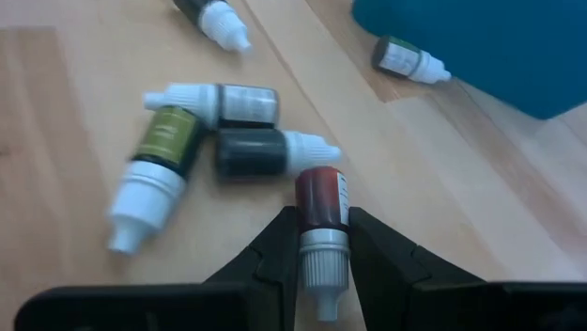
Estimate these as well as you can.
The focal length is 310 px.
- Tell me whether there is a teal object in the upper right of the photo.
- Yes, there is a teal object in the upper right.
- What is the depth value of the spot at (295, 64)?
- 15.8 centimeters.
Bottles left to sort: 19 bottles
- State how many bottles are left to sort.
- 19 bottles
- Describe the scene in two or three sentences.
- Several small dropper-style bottles with pale caps lie scattered on a wooden surface. A dark gripper at the bottom of the view has its jaws on either side of one of them. Part of a teal object is visible at the upper right.
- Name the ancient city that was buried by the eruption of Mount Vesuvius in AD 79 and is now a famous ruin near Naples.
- Pompeii
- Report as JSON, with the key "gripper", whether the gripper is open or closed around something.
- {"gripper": "closed around something"}
